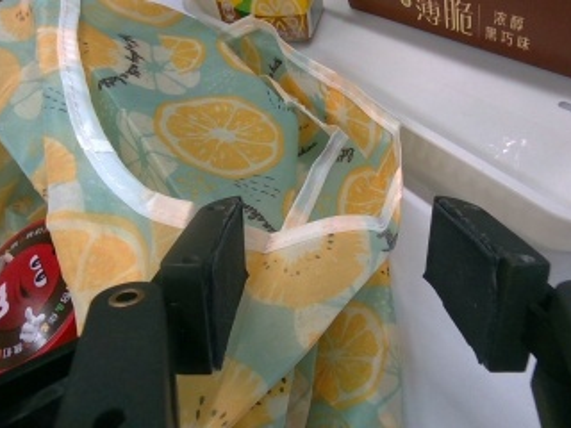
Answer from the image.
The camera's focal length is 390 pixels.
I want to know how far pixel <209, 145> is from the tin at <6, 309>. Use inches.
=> About 3.9 inches.
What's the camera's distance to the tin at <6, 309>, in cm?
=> About 15.7 centimetres.
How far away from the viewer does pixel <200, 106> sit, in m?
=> About 0.171 metres.
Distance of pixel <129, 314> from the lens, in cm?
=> About 6.4 centimetres.
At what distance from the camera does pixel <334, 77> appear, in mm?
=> About 177 millimetres.
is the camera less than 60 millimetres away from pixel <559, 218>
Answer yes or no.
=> No.
